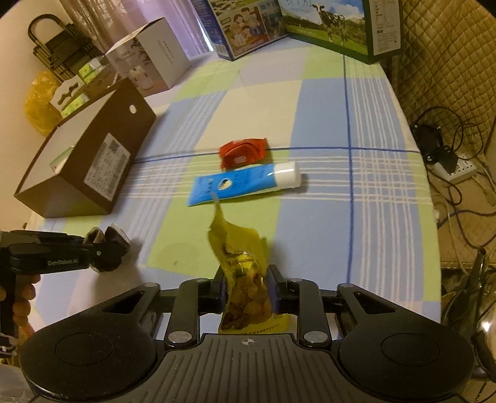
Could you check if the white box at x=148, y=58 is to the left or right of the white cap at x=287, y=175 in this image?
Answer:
left
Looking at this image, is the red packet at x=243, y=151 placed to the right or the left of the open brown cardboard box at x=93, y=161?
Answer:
right
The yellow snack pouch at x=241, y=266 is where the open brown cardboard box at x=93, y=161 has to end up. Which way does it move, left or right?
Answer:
right
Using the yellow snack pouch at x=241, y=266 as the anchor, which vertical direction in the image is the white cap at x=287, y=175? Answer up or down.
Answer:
up
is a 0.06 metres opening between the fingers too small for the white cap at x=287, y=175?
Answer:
No
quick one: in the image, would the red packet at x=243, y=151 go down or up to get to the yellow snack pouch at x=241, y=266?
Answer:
down
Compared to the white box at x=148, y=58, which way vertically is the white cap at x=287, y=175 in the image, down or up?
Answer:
down
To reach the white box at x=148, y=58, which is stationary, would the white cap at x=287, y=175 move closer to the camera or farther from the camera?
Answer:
farther
